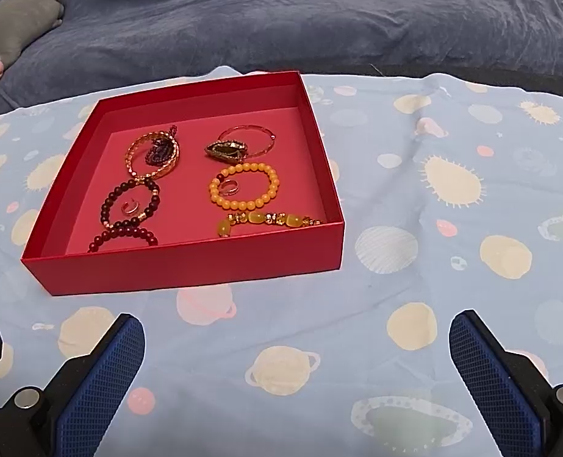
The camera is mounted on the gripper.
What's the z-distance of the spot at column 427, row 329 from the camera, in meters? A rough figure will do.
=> 0.23
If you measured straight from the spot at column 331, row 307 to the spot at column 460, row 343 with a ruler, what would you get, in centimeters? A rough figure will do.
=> 16
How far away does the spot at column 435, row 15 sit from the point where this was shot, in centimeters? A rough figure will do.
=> 84
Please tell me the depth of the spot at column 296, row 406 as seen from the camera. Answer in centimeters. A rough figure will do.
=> 21
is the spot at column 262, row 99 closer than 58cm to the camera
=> Yes
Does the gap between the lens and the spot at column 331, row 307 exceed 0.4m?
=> No
